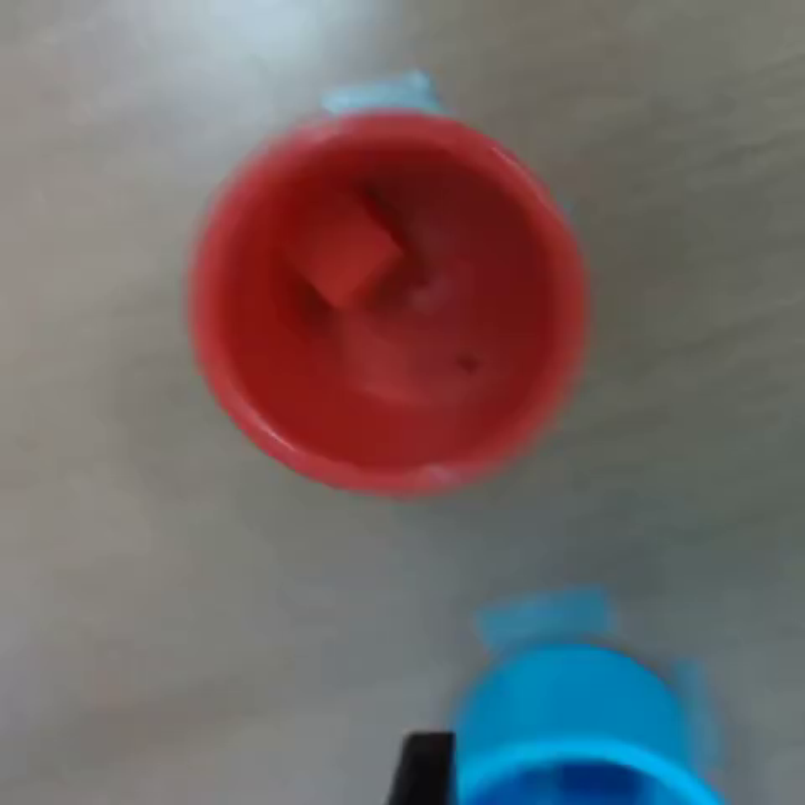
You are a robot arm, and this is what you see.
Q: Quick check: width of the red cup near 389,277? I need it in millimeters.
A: 94 millimeters.
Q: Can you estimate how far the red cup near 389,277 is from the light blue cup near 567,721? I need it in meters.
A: 0.141 meters.
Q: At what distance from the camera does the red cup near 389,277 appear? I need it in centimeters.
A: 31.1 centimeters.
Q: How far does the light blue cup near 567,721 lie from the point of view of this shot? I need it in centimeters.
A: 29.3 centimeters.
